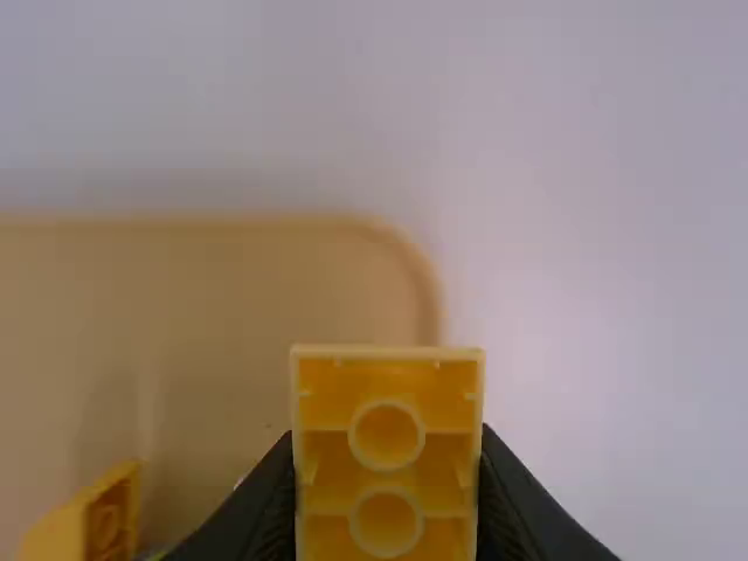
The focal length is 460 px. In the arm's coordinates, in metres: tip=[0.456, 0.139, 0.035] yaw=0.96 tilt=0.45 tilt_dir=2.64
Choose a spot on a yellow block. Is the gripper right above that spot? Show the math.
Yellow block: at (386, 443)
Going straight down, the gripper lands at: (386, 450)
Error right in the picture ≈ 0.001 m
Error up in the picture ≈ 0.006 m
Picture right, in the arm's axes = (cos(yaw), sin(yaw)) = (cos(0.96), sin(0.96)) = (0.574, 0.819)
Picture up, in the arm's axes = (-sin(yaw), cos(yaw)) = (-0.819, 0.574)
Move = error right × picture right + error up × picture up = 0.001 × (0.574, 0.819) + 0.006 × (-0.819, 0.574) = (-0.004, 0.004) m
New position = tip + move = (0.456, 0.139) + (-0.004, 0.004) = (0.452, 0.143) m
Distance to move = √((-0.004)² + 0.004²) = 0.006 m
Lined up (within 0.02 m)? 0.006 < 0.02, so yes
